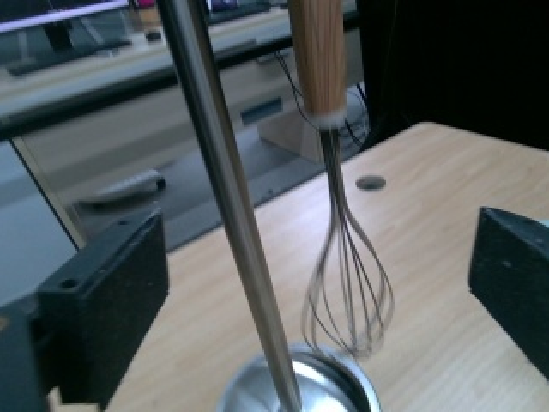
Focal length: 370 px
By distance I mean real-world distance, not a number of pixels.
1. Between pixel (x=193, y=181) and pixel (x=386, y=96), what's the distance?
approx. 1.04 m
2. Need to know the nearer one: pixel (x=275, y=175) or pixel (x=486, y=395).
pixel (x=486, y=395)
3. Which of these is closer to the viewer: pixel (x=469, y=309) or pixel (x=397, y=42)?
pixel (x=469, y=309)
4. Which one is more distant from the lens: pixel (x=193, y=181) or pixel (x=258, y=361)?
pixel (x=193, y=181)
